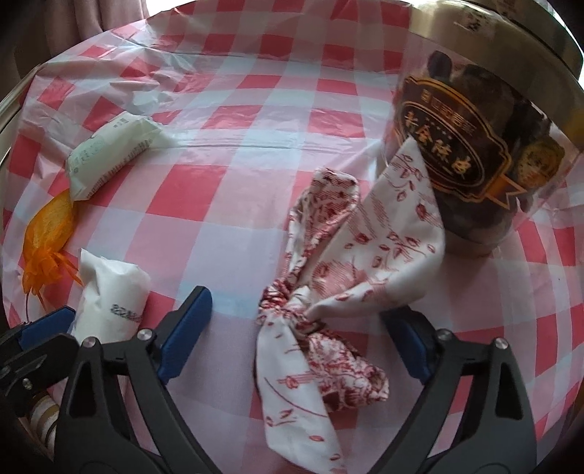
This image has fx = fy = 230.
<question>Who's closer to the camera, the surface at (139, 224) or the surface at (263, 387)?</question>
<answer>The surface at (263, 387)</answer>
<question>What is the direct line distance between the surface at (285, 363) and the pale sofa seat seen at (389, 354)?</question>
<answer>I can't spot any pale sofa seat.</answer>
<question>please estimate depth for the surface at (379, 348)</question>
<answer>10.1 centimeters</answer>
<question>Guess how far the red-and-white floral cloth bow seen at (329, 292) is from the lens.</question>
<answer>9.1 centimeters</answer>
